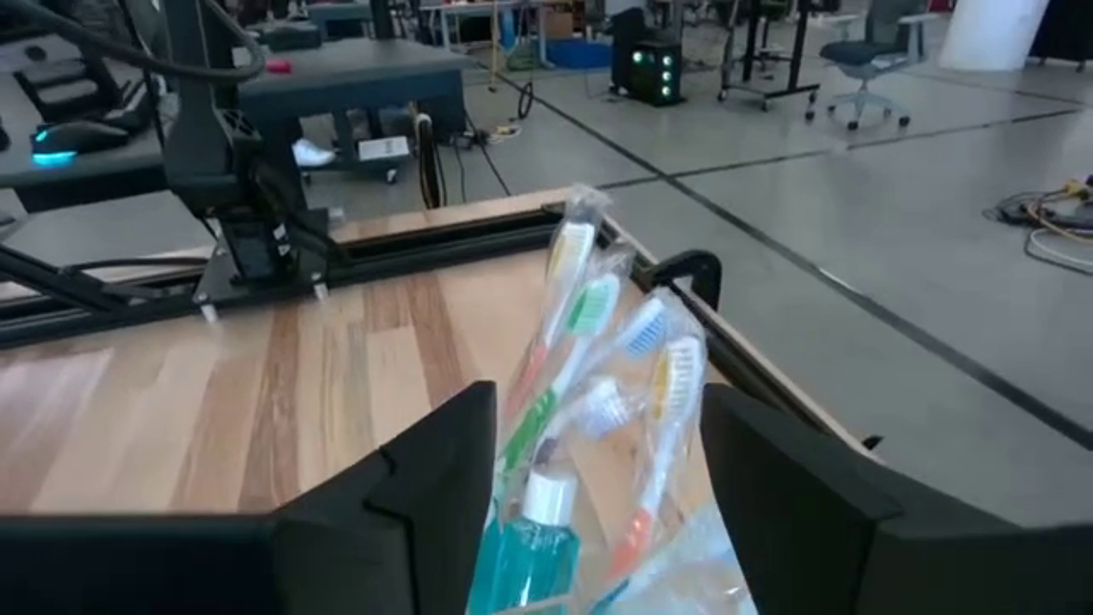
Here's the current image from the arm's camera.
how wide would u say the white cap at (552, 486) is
2.2 cm
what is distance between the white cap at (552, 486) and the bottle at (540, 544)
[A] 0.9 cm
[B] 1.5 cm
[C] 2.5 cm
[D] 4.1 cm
[C] 2.5 cm
